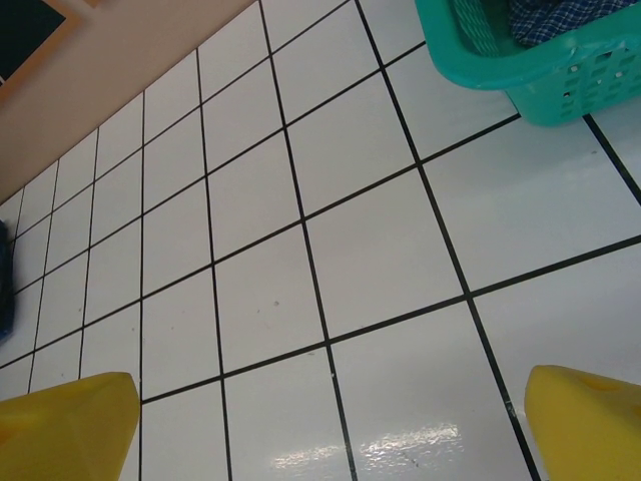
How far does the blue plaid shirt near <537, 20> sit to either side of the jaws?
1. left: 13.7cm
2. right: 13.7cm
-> 2
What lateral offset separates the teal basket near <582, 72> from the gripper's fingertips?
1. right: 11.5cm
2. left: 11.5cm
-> 1
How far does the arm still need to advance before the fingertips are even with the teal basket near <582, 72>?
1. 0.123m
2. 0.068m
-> 1
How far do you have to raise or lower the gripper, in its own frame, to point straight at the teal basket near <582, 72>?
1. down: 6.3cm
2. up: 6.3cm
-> 2
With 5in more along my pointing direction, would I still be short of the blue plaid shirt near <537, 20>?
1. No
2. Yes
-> 2
